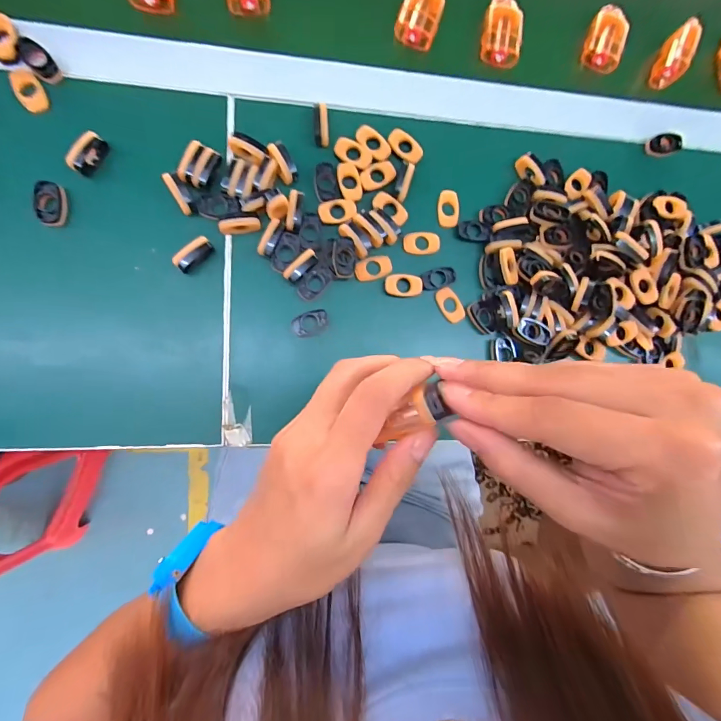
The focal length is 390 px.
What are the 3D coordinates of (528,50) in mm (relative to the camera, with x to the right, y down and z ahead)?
(477, -884, 1112)

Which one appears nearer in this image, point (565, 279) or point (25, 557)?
point (565, 279)

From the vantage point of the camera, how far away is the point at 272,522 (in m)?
0.168

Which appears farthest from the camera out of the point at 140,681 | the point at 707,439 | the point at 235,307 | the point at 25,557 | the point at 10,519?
the point at 10,519

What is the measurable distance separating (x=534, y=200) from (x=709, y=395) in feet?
0.928

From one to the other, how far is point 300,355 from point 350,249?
103 millimetres

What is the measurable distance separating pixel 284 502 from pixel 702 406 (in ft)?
0.518

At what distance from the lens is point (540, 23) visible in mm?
1122

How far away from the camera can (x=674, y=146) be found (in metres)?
0.390

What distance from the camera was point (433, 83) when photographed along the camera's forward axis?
0.458 meters

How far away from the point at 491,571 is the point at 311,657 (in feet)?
0.360

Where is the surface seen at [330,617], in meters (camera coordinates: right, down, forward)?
(-0.015, 0.130, 0.196)

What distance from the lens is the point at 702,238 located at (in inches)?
14.43

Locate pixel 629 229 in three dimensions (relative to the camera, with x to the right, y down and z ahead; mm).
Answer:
(246, -120, 356)

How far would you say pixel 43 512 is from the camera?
3.225 ft

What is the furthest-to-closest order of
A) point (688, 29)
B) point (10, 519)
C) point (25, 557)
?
point (10, 519) > point (25, 557) > point (688, 29)

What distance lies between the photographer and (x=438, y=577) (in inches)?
8.80

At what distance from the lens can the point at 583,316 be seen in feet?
1.173

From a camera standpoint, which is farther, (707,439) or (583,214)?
(583,214)

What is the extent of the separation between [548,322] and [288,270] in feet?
0.771

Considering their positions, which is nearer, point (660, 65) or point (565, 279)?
point (565, 279)

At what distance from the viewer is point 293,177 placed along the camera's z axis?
333 mm

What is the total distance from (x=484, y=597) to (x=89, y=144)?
41.6 cm
